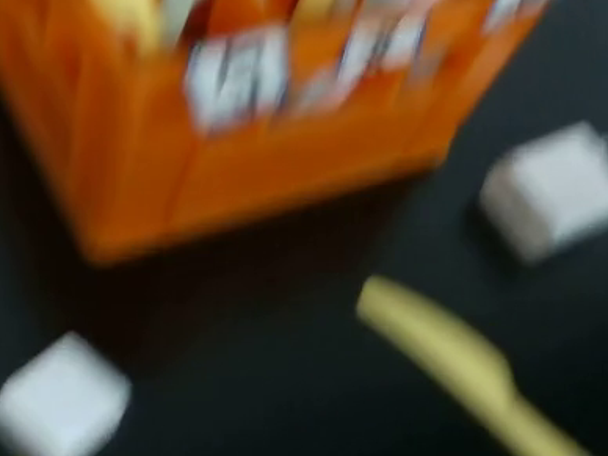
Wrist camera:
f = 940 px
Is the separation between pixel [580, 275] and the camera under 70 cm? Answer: yes
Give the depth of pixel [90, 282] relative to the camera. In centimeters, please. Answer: Roughly 41.3 cm from the viewpoint.
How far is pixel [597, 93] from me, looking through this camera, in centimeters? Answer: Depth: 58.3 cm.
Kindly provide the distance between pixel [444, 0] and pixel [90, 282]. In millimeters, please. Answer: Around 189 mm, point to point.
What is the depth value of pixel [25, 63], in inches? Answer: I'd say 16.4 in.
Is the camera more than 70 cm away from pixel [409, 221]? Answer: no
